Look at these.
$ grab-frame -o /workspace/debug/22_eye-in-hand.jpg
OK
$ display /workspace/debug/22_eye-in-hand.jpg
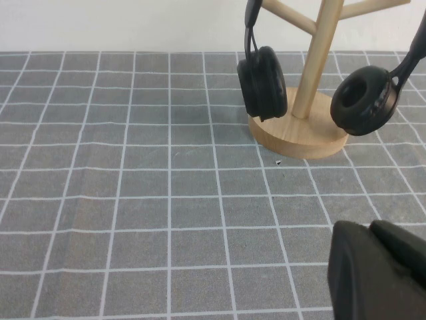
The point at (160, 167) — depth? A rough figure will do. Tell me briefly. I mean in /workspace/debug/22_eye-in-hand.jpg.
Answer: 41 centimeters.
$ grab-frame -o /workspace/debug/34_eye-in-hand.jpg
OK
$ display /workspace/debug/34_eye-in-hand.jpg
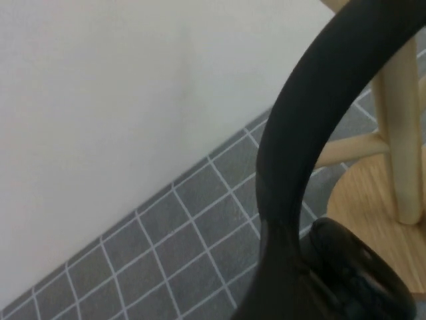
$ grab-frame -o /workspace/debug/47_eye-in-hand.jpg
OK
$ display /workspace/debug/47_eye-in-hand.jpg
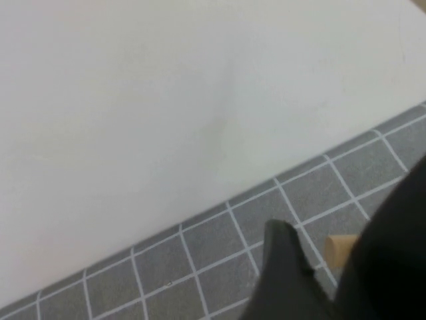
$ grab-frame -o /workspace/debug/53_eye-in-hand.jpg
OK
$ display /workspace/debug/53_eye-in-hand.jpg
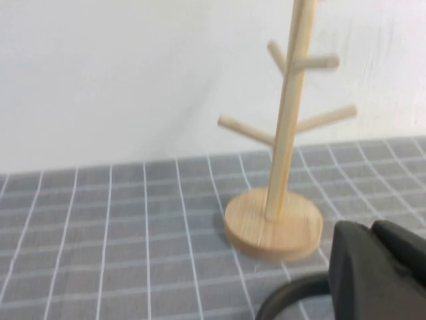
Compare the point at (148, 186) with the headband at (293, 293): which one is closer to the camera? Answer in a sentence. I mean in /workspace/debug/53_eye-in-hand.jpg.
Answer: That's the headband at (293, 293).
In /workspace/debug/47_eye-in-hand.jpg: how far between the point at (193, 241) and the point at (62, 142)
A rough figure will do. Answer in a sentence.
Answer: It's about 14 centimeters.
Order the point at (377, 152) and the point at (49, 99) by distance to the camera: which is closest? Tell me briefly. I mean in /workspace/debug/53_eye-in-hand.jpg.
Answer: the point at (49, 99)
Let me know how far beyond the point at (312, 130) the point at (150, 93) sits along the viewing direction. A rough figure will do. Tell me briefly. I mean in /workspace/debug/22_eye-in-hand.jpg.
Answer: 7 centimeters, approximately.
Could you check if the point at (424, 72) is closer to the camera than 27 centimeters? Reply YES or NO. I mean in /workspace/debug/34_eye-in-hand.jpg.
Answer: NO
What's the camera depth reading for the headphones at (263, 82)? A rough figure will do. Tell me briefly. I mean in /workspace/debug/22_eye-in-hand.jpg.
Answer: 38 centimeters, roughly.
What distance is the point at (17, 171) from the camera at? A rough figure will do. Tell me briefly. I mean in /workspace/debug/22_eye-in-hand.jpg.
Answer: Roughly 40 centimeters from the viewpoint.
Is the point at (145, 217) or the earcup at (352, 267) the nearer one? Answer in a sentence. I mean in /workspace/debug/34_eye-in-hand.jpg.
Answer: The nearer one is the earcup at (352, 267).
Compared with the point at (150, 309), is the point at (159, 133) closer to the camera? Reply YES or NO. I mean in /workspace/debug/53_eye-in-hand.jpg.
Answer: NO
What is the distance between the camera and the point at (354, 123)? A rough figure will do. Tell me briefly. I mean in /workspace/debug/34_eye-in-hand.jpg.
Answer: Looks like 38 centimeters.
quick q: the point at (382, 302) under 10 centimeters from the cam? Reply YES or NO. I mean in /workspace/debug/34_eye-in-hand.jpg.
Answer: NO
